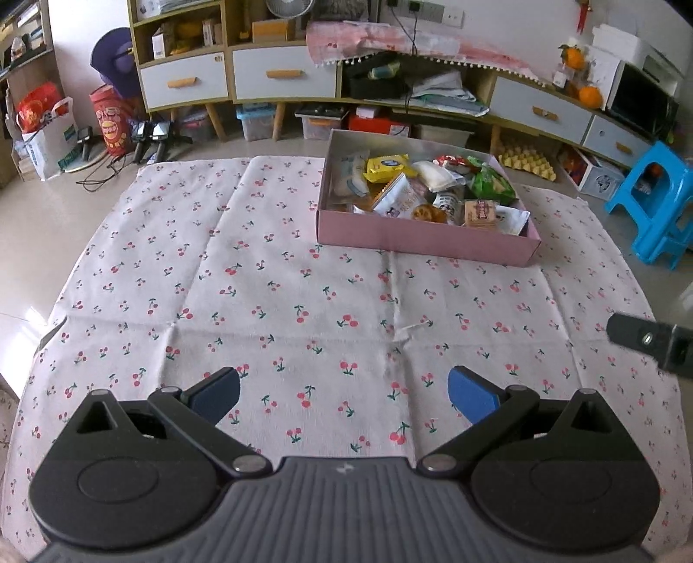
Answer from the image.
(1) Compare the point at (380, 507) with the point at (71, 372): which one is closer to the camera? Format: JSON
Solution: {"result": "point at (380, 507)"}
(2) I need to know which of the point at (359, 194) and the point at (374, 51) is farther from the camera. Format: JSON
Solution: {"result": "point at (374, 51)"}
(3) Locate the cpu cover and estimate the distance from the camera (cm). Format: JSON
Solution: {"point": null, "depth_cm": null}
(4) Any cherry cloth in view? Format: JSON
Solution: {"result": true}
